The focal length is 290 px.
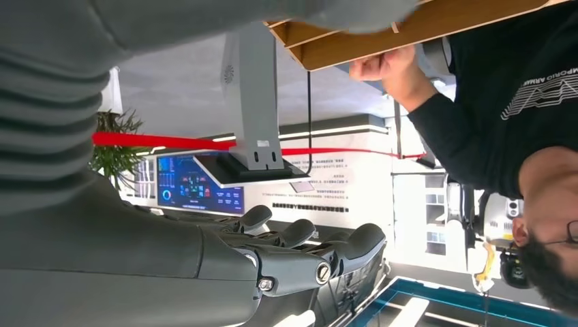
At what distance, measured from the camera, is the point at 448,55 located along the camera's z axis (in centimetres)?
88.8

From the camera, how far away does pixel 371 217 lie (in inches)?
219.97
